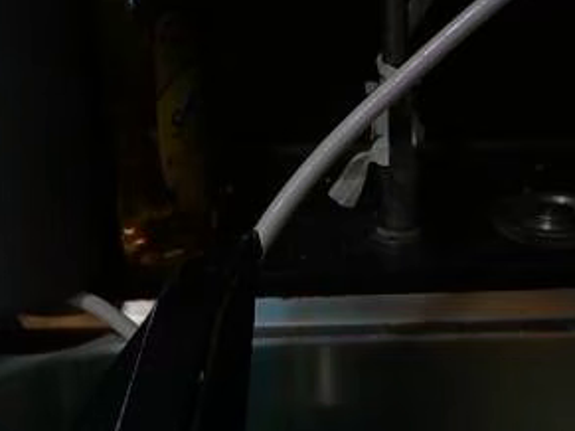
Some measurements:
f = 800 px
Q: Depth of the surface at (x=186, y=157) from the viewer, in mm? Answer in a sentence.
A: In this image, the depth of the surface at (x=186, y=157) is roughly 496mm.
Q: Looking at this photo, what's the depth of the surface at (x=291, y=305), in mm? Tell me briefly.
A: The surface at (x=291, y=305) lies at roughly 488mm from the camera.
Q: Give me the range from the camera to the surface at (x=473, y=24). Use mm. Answer in a sentence.
A: Looking through the camera, the surface at (x=473, y=24) is about 364mm away.
Q: How far does the surface at (x=396, y=204) lie from the point of view of this shot, in mm? Answer in a sentence.
A: Looking through the camera, the surface at (x=396, y=204) is about 492mm away.
Q: Please give distance of the surface at (x=348, y=331) from the surface at (x=291, y=305). Use mm. Answer in a sentence.
A: Taking depth into account, the surface at (x=348, y=331) and the surface at (x=291, y=305) are 39mm apart.
Q: Of the surface at (x=348, y=331) and the surface at (x=206, y=323), which has the smaller depth? Answer in a sentence.
A: Comparing the surface at (x=348, y=331) and the surface at (x=206, y=323), the smaller distance from the camera belongs to the surface at (x=206, y=323).
